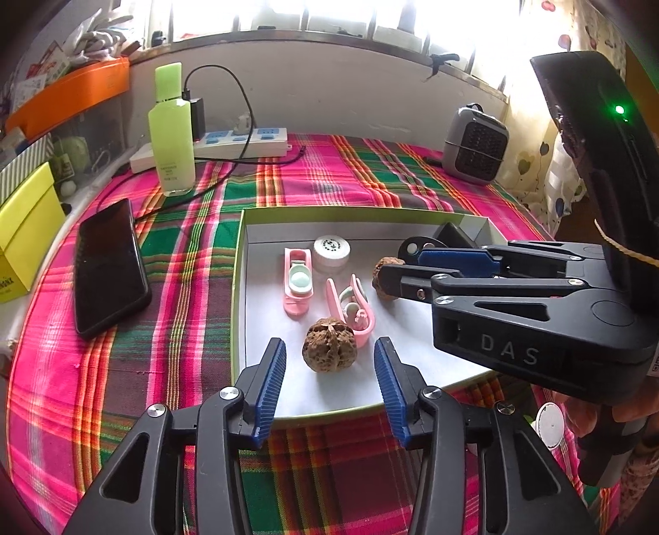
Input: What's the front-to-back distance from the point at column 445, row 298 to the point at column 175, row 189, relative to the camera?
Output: approx. 15.4 centimeters
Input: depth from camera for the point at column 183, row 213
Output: approx. 22.3 centimeters
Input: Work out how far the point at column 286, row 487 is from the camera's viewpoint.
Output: approx. 9.6 centimeters
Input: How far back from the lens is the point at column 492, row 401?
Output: approx. 13.5 centimeters
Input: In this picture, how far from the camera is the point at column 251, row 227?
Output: approx. 18.8 centimeters
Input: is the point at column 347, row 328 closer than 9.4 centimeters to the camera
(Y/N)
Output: N
